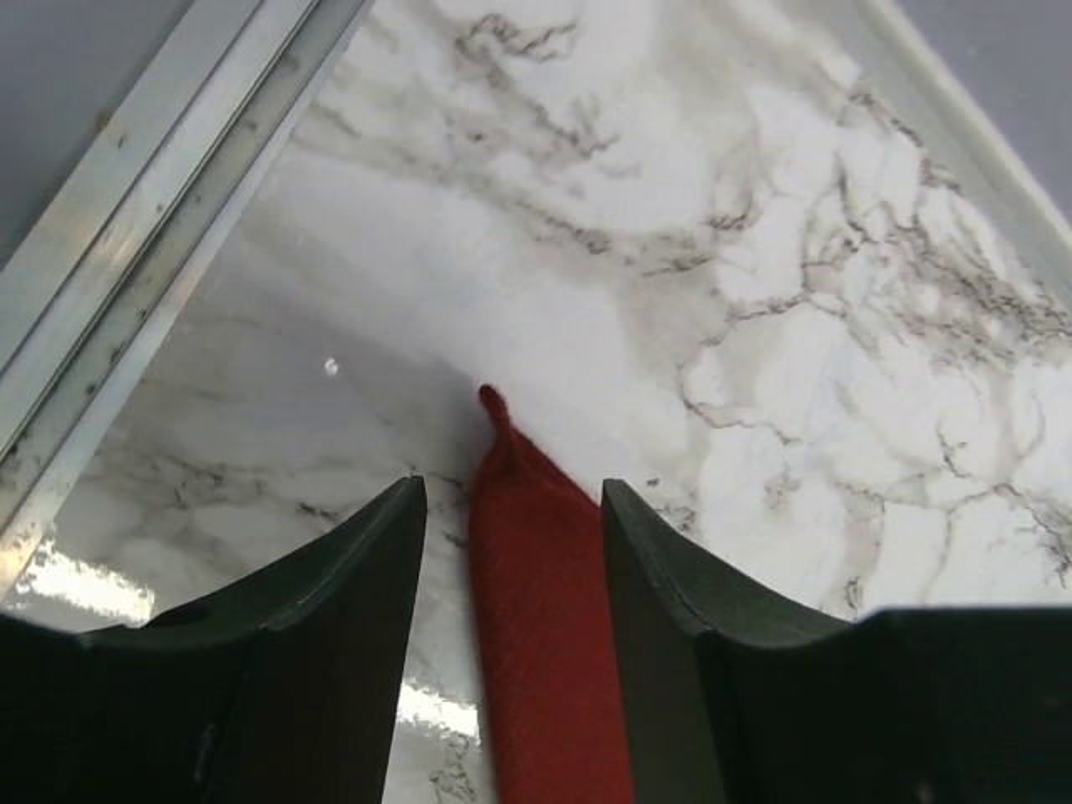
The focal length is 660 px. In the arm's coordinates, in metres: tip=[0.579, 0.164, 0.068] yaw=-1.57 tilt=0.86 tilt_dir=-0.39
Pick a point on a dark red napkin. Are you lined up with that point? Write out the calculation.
Dark red napkin: at (556, 721)
Going straight down, the gripper lands at: (460, 463)
Offset right in the image ~ 0.030 m
Offset up in the image ~ -0.085 m
Image right, in the arm's axes = (cos(yaw), sin(yaw)) = (cos(-1.57), sin(-1.57)) = (0.001, -1.000)
Image up, in the arm's axes = (-sin(yaw), cos(yaw)) = (1.000, 0.001)
Move = offset right * image right + offset up * image up = 0.030 * (0.001, -1.000) + (-0.085) * (1.000, 0.001) = (-0.085, -0.030) m
Target = tip + move = (0.579, 0.164) + (-0.085, -0.030) = (0.494, 0.134) m
Length of the move = sqrt((-0.085)**2 + (-0.030)**2) = 0.090 m
Lined up (within 0.02 m)? 0.090 >= 0.02, so no
